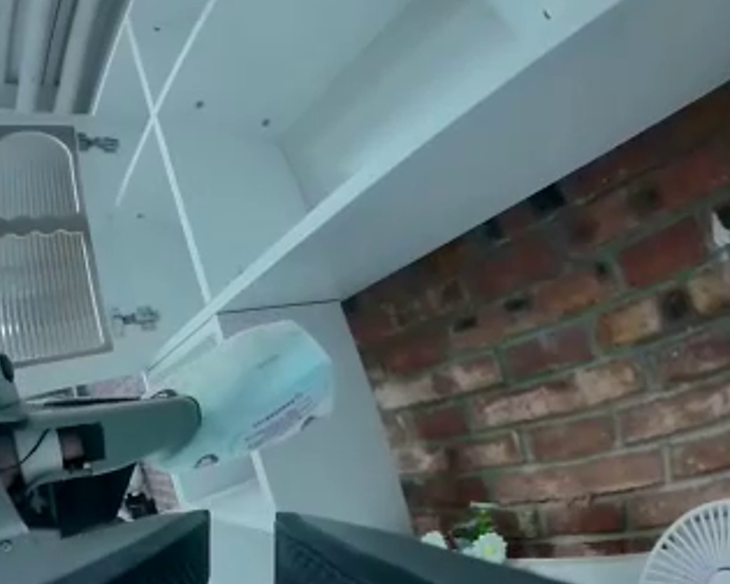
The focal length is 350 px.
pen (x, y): No pen in this image
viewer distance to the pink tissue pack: No pink tissue pack in this image
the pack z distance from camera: 205 millimeters
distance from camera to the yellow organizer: Can't see any yellow organizer
